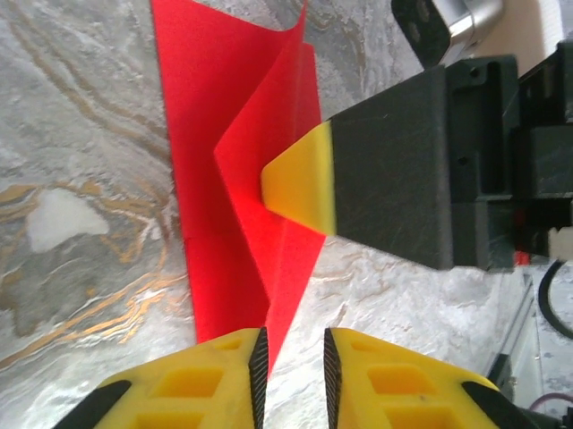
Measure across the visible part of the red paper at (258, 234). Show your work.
True size ≈ 15.8 cm
Opposite edges: (231, 17), (274, 361)
Apparent size = √((274 − 231)² + (361 − 17)²) = 347 px
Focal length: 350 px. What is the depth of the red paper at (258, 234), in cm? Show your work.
Distance = focal length × true size ÷ apparent size = 350 × 15.8 ÷ 347 = 15.9 cm
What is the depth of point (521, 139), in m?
0.096
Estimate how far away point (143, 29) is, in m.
0.126
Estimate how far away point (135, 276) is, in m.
0.121
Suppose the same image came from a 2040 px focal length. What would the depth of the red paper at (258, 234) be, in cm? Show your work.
Distance = focal length × true size ÷ apparent size = 2040 × 15.8 ÷ 347 = 92.9 cm
